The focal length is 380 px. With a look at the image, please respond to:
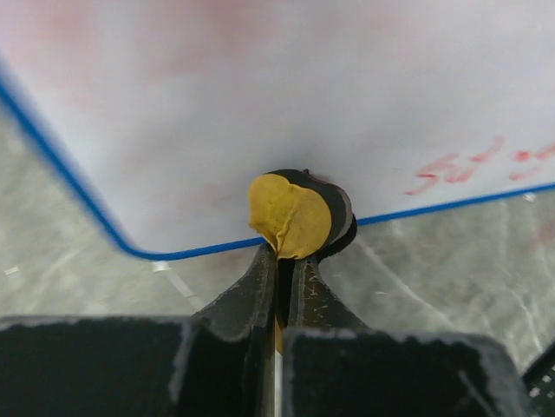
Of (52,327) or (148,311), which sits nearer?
(52,327)

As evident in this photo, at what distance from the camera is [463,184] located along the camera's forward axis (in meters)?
0.178

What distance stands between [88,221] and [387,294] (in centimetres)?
14.7

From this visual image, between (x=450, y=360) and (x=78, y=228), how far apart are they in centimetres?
17.7

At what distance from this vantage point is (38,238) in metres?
0.173

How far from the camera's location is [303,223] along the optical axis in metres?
0.124

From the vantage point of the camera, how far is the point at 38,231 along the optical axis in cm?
17.4

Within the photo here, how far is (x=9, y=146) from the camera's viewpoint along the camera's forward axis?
0.174m

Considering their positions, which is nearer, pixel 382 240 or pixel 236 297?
pixel 236 297

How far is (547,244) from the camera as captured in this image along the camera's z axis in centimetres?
19.7

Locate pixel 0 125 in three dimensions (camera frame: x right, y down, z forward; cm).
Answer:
(-12.2, -3.6, 17.3)

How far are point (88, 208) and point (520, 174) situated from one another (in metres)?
0.207

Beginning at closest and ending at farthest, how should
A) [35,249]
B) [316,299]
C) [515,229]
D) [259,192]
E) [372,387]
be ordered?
[372,387] → [316,299] → [259,192] → [35,249] → [515,229]

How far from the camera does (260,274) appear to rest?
0.110 meters

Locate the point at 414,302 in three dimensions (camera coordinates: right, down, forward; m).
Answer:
(0.071, 0.049, 0.189)

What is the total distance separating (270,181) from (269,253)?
0.025 m

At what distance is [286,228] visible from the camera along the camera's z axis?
0.125 meters

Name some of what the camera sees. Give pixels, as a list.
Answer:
- red writing (460, 165)
